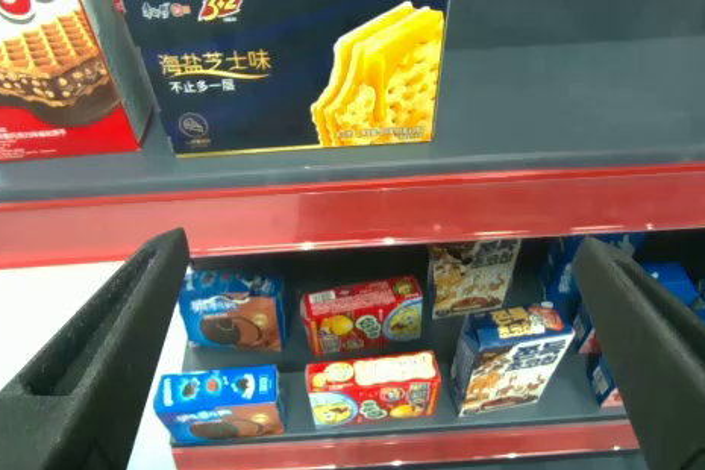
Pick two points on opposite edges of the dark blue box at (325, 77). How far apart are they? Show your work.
True size ~ 15.6 cm
Endpoints: (150, 77), (438, 77)
Size in pixels = 438 - 150 = 288 px
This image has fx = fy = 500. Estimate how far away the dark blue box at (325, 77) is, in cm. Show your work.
Depth = focal length * true size / size in pixels = 500 * 15.6 / 288 = 27.1 cm
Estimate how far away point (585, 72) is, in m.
0.36
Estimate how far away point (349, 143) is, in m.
0.30
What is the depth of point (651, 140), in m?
0.31
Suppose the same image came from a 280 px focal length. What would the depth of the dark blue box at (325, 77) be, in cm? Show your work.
Depth = focal length * true size / size in pixels = 280 * 15.6 / 288 = 15.2 cm
